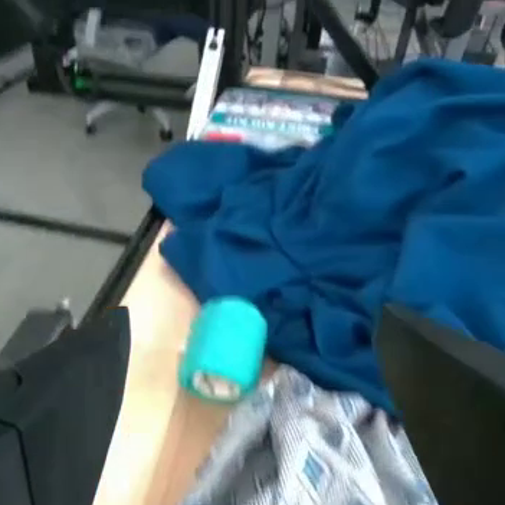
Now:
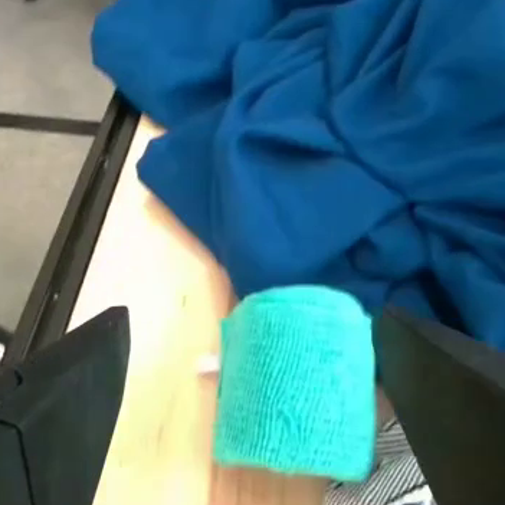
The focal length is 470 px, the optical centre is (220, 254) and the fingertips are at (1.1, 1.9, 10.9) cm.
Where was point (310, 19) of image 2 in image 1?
[265, 175]
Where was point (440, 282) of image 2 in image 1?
[311, 315]
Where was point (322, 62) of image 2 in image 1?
[270, 198]
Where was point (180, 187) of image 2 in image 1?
[182, 258]
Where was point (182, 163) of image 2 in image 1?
[185, 246]
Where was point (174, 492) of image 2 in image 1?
[158, 404]
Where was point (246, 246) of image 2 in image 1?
[211, 290]
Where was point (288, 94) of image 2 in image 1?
[249, 213]
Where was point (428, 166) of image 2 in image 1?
[316, 256]
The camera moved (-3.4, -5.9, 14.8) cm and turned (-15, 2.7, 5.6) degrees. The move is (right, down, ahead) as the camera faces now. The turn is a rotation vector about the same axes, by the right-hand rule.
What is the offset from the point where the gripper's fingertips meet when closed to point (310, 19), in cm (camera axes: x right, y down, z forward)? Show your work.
Match in image 1: (265, 175)
Lens distortion: small
With the camera's turn undone = (265, 175) rotated by (15, -2.7, -5.6) degrees = (231, 37)
Parallax in x = 231 - 310 = -79 px
Pixels from centre = 231 - 220 = 11 px
Depth = (focal length * move right - pixels from centre * move ahead) / parallax = (470 * (-3.4) - 11 * 14.8) / (-79) = (-1598 - 162.8) / (-79) = -1760.8 / (-79) = 22.3 cm
Right of the camera ≈ 4.3 cm
Down from the camera ≈ -11.3 cm
Offset = (right, down, depth) - fingertips = (4.3, -11.3, 22.3) - (1.1, 1.9, 10.9) = (3.2, -13.2, 11.4) cm
Is that point where the fingertips would close? no
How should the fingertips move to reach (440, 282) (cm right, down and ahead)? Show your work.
Match in image 1: (311, 315)
Lens distortion: small
With the camera's turn undone = (311, 315) rotated by (15, -2.7, -5.6) degrees = (288, 183)
Parallax in x = 288 - 440 = -152 px
Pixels from centre = 288 - 220 = 68 px
Depth = (focal length * move right - pixels from centre * move ahead) / parallax = (470 * (-3.4) - 68 * 14.8) / (-152) = (-1598 - 1006.4) / (-152) = -2604.4 / (-152) = 17.1 cm
Right of the camera = (x - centre x) * depth / focal length = (440 - 220) * 17.1 / 470 = 8.0 cm
Down from the camera = (y - centre y) * depth / focal length = (282 - 254) * 17.1 / 470 = 1.0 cm
Offset = (right, down, depth) - fingertips = (8.0, 1.0, 17.1) - (1.1, 1.9, 10.9) = (6.9, -0.9, 6.2) cm
Is that point where the fingertips would close? no
